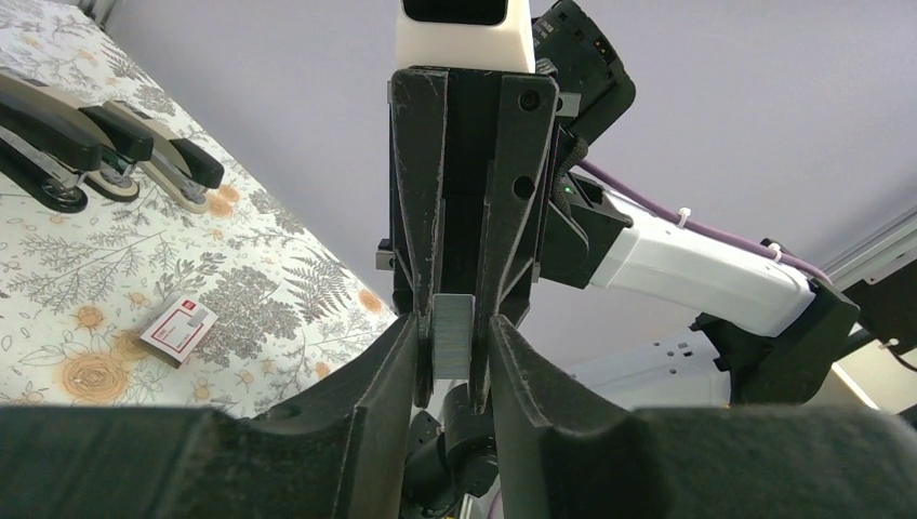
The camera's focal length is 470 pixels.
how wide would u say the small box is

3.9 centimetres

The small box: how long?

6.3 centimetres

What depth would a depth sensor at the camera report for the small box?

41.6 centimetres

